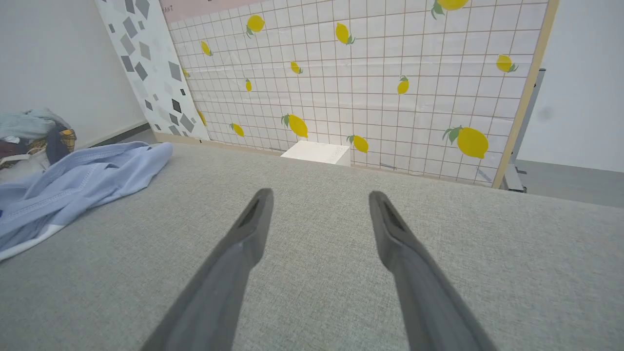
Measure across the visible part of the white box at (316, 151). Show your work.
Physical size ≈ 23.1 cm
Edge pixels: (290, 148), (350, 156)
Apparent size = √((350 − 290)² + (156 − 148)²) = 61 px
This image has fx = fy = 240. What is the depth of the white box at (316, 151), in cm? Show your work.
Depth = focal length × physical size / apparent size = 240 × 23.1 / 61 = 90.9 cm
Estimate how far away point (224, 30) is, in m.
0.876
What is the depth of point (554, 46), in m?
0.622
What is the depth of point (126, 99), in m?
1.701
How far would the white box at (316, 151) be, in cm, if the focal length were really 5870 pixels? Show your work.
Depth = focal length × physical size / apparent size = 5870 × 23.1 / 61 = 2222.9 cm
